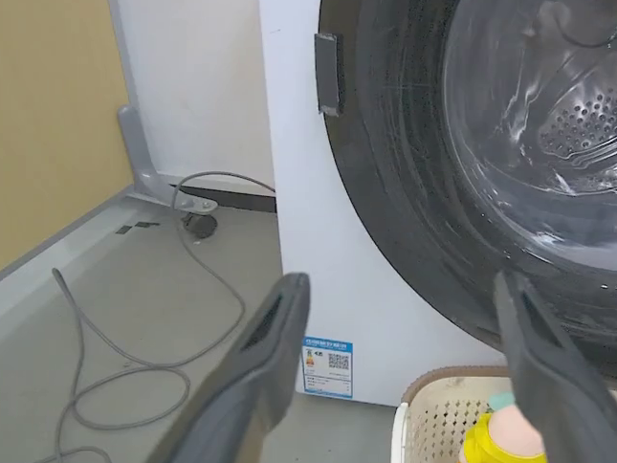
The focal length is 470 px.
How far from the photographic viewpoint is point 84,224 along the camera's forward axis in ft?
3.737

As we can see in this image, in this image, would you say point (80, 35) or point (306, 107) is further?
point (80, 35)

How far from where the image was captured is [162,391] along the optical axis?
2.462 ft

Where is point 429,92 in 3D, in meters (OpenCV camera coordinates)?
(0.103, -0.119, 0.397)

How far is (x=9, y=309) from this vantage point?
0.941 meters

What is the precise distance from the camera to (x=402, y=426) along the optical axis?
44.6cm

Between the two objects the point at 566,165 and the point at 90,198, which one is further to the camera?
the point at 90,198

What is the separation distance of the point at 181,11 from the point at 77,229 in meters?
0.492

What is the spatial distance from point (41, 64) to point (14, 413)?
57.5 centimetres

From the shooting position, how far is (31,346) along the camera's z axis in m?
0.868

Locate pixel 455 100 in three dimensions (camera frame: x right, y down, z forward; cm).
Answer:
(13.1, -11.9, 41.5)

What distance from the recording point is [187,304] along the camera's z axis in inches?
36.42

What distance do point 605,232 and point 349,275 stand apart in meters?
0.276

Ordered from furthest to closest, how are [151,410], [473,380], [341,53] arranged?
[151,410] > [473,380] > [341,53]

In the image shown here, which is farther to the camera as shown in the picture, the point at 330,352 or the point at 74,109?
the point at 74,109

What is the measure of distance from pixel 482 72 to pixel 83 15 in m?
0.839

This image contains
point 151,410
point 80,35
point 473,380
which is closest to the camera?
point 473,380

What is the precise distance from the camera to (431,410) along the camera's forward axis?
0.530m

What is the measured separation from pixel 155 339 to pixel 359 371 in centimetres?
40.1

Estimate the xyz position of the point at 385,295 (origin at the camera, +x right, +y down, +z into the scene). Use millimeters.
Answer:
(86, 74, 532)

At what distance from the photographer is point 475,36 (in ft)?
1.270

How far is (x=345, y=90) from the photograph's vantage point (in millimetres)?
393

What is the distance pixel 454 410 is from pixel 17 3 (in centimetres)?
91.7
